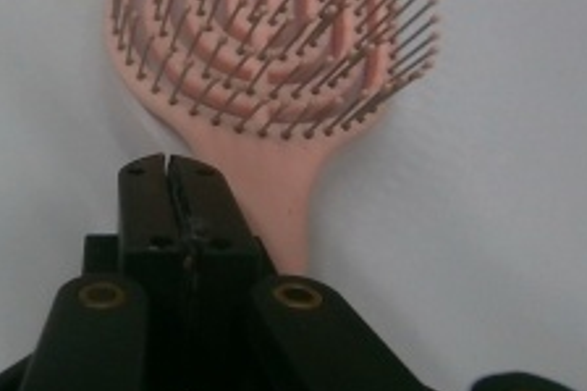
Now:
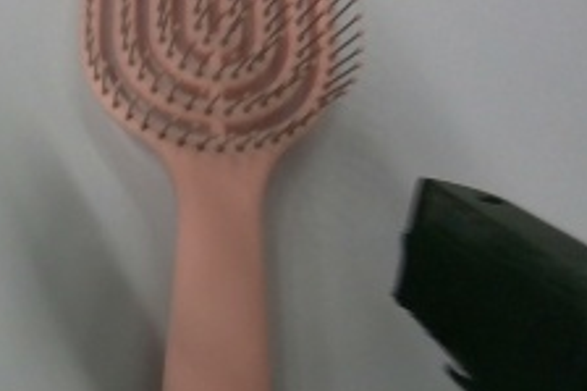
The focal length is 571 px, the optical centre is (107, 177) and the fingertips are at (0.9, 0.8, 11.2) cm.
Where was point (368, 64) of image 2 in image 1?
[444, 51]
